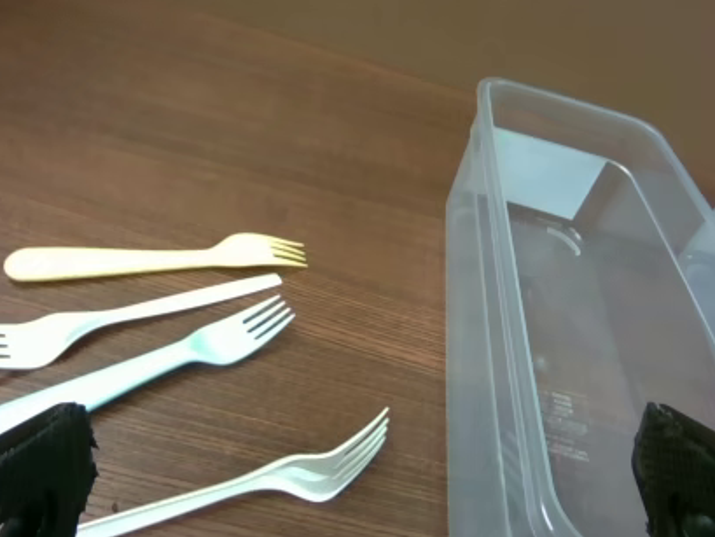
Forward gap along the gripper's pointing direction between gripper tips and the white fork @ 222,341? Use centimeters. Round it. Roughly 16 cm ahead of the tips.
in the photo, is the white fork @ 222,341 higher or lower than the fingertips The white fork @ 222,341 is higher in the photo.
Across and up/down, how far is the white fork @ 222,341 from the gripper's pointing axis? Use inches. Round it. It's 3 in to the left and 4 in down.
